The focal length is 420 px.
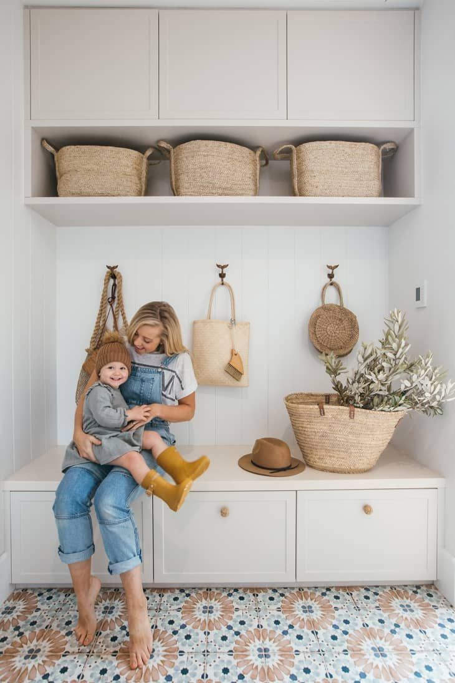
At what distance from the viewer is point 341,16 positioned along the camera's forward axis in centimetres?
187

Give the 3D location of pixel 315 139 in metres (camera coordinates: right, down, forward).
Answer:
(0.42, -0.97, 2.02)

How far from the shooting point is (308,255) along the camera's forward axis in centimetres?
231

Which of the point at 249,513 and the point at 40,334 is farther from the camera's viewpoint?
the point at 40,334

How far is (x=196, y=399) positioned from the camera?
2303mm

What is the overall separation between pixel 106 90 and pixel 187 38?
1.40 ft

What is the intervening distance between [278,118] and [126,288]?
3.70 feet

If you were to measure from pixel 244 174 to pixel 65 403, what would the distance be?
1.51 meters

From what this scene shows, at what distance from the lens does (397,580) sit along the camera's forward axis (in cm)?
177

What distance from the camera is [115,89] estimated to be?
1.85 metres

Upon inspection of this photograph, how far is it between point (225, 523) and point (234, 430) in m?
0.63

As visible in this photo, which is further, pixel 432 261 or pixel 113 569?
pixel 432 261

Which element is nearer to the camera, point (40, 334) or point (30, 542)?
point (30, 542)

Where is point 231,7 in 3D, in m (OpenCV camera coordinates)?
(0.02, -1.48, 1.86)

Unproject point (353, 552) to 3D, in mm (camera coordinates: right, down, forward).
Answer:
(528, 882, 1754)

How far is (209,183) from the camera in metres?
1.90

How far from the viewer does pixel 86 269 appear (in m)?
2.28

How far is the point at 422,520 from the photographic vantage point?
1764mm

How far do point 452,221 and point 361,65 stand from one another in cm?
83

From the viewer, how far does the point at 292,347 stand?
231 cm

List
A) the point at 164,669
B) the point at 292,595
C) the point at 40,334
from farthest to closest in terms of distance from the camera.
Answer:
the point at 40,334
the point at 292,595
the point at 164,669

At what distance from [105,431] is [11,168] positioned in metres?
1.19

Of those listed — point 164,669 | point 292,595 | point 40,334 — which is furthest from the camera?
point 40,334
